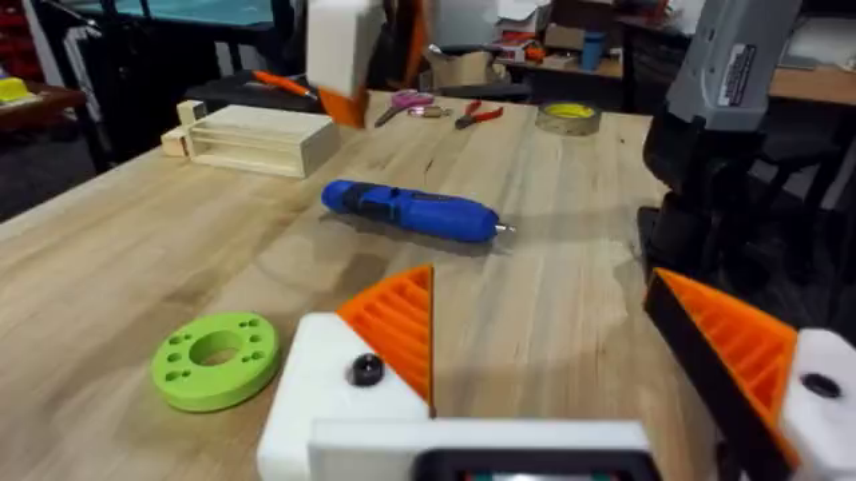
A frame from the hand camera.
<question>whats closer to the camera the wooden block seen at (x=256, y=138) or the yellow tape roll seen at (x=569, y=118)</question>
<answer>The wooden block</answer>
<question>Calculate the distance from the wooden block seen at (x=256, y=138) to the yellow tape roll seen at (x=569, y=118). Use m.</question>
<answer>0.487m</answer>
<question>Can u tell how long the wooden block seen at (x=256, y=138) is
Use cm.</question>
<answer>21.1cm</answer>
